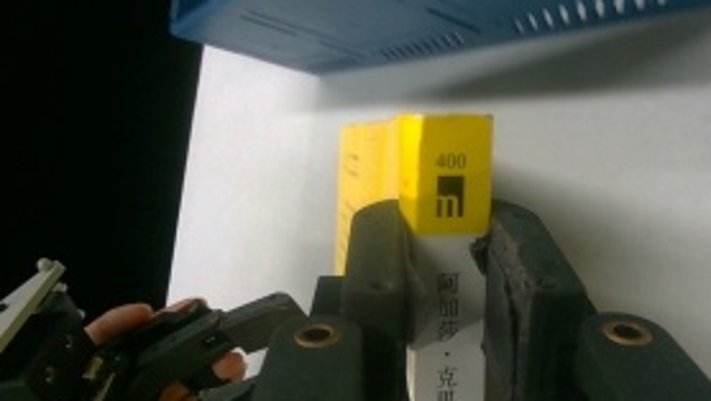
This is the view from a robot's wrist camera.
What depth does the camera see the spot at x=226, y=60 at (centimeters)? The spot at x=226, y=60 is at a depth of 51.8 centimeters.
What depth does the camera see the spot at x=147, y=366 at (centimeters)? The spot at x=147, y=366 is at a depth of 26.6 centimeters.
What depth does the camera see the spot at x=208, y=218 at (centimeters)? The spot at x=208, y=218 is at a depth of 50.3 centimeters.
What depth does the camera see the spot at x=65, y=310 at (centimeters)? The spot at x=65, y=310 is at a depth of 26.9 centimeters.
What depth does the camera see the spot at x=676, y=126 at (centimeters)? The spot at x=676, y=126 is at a depth of 14.7 centimeters.
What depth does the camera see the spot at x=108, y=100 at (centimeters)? The spot at x=108, y=100 is at a depth of 126.5 centimeters.
